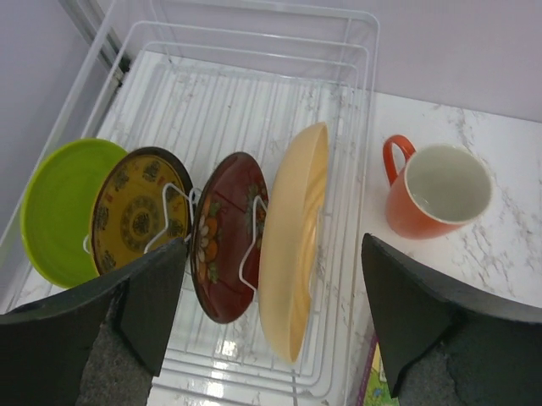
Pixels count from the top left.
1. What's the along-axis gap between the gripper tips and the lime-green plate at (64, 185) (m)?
That'd be 0.12 metres.
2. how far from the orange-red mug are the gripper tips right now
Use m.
0.27 metres, roughly.
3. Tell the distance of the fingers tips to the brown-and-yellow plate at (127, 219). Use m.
0.21 metres in a straight line.
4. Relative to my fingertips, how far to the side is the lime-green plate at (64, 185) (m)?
Estimate: 0.19 metres to the left.
